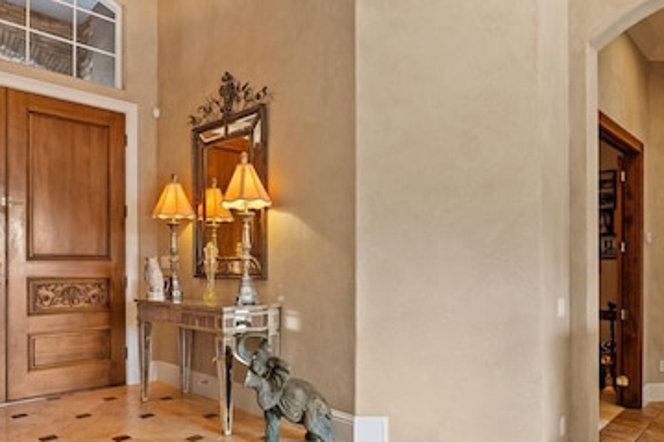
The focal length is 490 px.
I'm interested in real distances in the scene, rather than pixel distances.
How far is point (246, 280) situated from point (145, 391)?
4.31ft

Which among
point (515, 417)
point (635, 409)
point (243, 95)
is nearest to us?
point (515, 417)

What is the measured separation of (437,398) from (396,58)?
1.99 meters

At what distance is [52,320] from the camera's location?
4.00 m

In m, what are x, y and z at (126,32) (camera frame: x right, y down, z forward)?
(-1.90, -1.71, 4.73)

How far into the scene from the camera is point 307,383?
2.84 m

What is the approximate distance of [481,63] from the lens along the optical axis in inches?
116

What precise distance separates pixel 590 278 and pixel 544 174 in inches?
34.4

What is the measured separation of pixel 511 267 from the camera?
9.21 feet

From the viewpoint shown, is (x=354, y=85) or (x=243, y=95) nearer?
(x=354, y=85)

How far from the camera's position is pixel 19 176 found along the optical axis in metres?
3.92

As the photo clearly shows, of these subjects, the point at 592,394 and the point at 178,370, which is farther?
the point at 178,370

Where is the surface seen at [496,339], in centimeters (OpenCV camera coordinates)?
(93, 68, 278)

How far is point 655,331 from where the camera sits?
5078mm

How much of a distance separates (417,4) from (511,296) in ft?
5.80

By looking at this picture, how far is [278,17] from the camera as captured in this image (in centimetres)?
366

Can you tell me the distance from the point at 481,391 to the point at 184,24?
3.96m

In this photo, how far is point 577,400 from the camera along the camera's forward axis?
3.15m

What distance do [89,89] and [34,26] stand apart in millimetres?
611

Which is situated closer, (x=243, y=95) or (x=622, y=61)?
(x=243, y=95)

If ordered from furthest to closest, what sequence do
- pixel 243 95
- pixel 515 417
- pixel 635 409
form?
pixel 635 409, pixel 243 95, pixel 515 417

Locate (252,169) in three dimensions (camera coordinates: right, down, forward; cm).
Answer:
(-55, -34, 342)

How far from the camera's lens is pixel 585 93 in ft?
10.9
